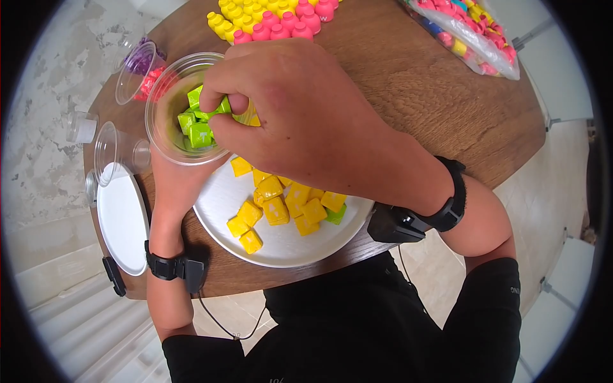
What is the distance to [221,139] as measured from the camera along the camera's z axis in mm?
111

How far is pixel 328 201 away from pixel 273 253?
0.298 feet

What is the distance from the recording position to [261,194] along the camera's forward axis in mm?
214

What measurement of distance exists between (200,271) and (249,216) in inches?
4.46

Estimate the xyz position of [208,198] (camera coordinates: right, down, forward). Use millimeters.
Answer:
(-117, 16, 228)

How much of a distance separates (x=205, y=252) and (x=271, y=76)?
26.1 cm

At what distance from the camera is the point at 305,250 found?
0.216 metres

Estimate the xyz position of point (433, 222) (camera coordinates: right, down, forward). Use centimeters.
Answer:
(10.9, 3.0, 13.4)

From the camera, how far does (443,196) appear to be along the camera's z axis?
117 millimetres

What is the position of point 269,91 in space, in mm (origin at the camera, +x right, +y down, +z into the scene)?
(-14, -40, 76)

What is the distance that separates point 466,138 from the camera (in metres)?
0.193

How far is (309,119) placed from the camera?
0.085 m

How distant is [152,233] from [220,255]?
101 mm

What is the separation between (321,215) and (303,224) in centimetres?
2.3

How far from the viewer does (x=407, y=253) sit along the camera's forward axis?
3.105ft

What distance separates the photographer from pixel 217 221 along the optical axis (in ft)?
0.736

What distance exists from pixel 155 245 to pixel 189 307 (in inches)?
5.77

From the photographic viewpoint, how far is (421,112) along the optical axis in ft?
0.661
